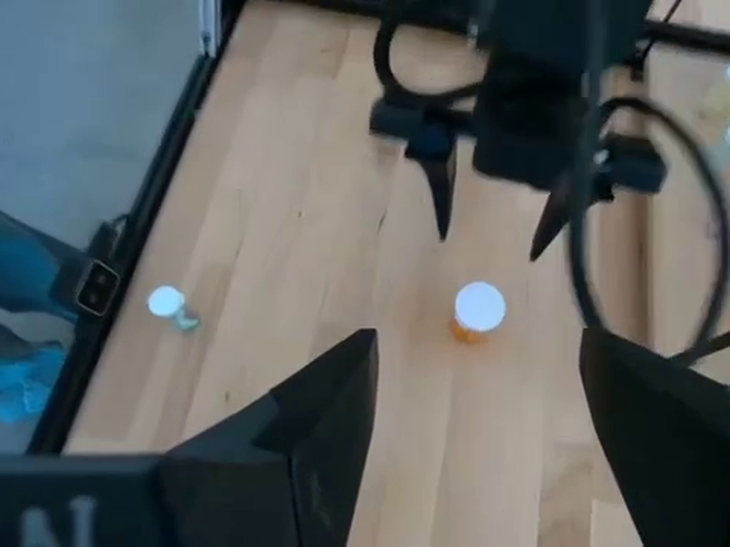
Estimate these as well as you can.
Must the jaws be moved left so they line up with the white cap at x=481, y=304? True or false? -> false
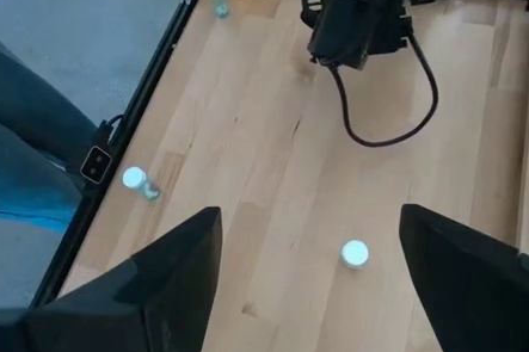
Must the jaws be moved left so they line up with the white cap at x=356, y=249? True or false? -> false
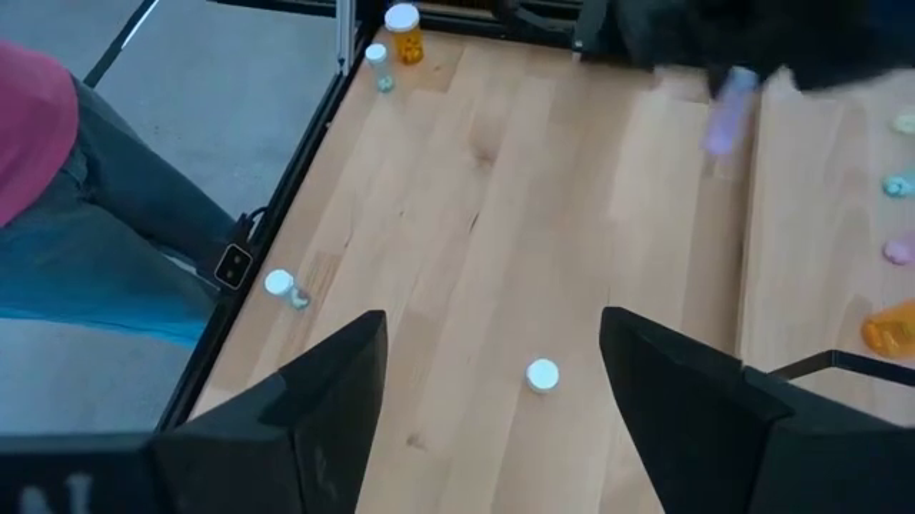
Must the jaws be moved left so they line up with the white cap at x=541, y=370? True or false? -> false
